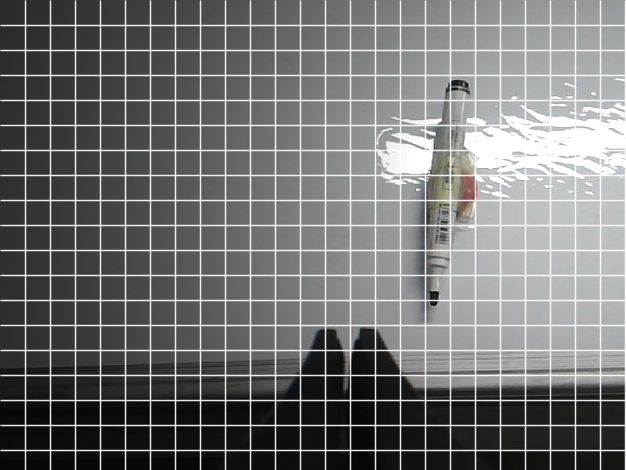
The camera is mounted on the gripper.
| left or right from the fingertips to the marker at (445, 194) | right |
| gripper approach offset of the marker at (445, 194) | 191 millimetres |
